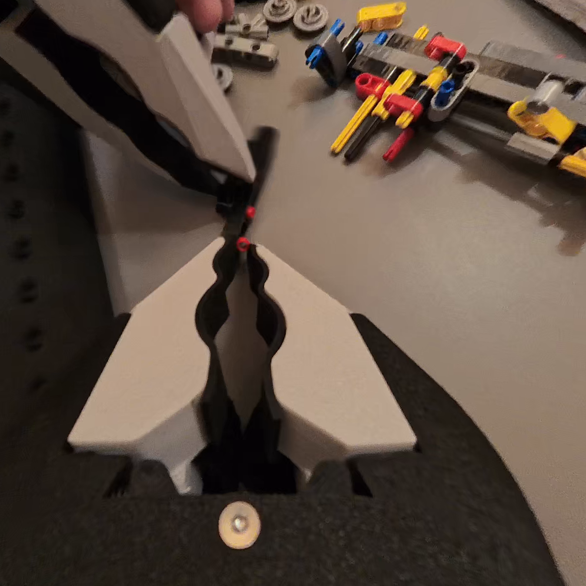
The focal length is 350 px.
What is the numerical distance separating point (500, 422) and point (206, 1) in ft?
0.593

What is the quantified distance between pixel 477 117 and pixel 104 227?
0.183 metres

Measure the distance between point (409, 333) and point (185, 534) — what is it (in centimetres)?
11.7

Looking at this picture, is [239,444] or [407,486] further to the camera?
[239,444]

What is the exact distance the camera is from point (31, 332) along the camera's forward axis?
13.0 cm

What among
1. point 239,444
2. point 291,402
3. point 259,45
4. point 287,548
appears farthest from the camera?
point 259,45

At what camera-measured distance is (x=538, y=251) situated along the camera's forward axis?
154 mm

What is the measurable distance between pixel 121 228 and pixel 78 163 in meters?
0.046

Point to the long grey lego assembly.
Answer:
(533, 92)

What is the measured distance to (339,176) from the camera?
16.7cm

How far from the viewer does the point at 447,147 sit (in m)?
0.169

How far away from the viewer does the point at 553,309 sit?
0.148m

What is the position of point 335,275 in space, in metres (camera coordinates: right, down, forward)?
(0.017, -0.008, 0.154)

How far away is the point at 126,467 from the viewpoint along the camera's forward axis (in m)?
0.058

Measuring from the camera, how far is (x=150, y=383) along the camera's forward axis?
2.85 inches

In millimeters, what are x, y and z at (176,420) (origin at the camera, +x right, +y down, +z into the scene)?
(-23, 25, 66)

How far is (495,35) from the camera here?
0.184 meters

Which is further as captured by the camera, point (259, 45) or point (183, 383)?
point (259, 45)
